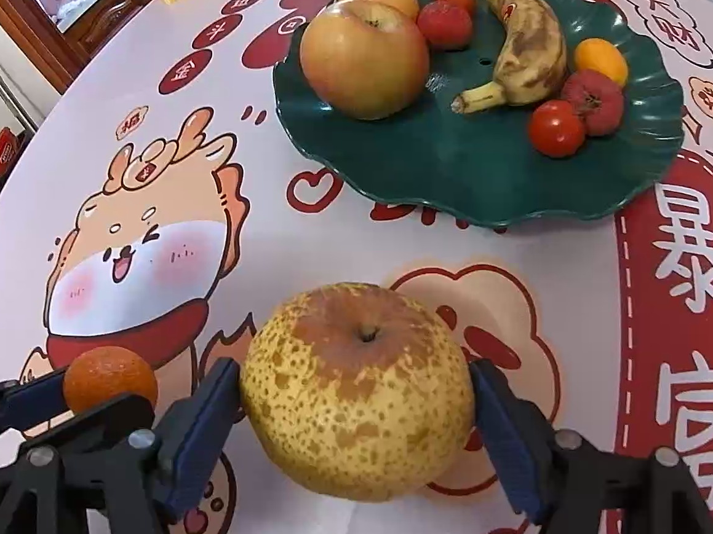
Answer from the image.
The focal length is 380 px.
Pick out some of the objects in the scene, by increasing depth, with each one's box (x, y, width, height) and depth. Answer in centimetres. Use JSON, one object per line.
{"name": "apple", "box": [240, 283, 234, 219], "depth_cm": 8.2}
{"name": "apple", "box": [561, 69, 63, 67], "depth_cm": 13.5}
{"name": "red cherry tomato", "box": [527, 100, 59, 58], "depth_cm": 14.2}

